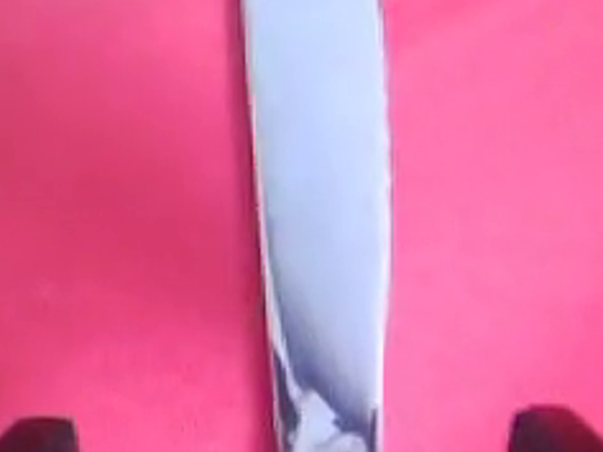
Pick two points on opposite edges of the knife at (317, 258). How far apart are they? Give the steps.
True span ~ 1.6 cm
Edges: (261, 262), (388, 253)
Span in the image = sqrt((388 - 261)**2 + (262 - 253)**2) = 127 px
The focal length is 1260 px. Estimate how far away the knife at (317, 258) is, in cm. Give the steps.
Distance = focal length * true span / span in the image = 1260 * 1.6 / 127 = 15.9 cm
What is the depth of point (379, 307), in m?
0.152
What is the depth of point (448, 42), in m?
0.160
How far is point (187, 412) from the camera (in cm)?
14.9
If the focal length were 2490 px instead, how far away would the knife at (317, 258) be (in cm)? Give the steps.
Distance = focal length * true span / span in the image = 2490 * 1.6 / 127 = 31.4 cm
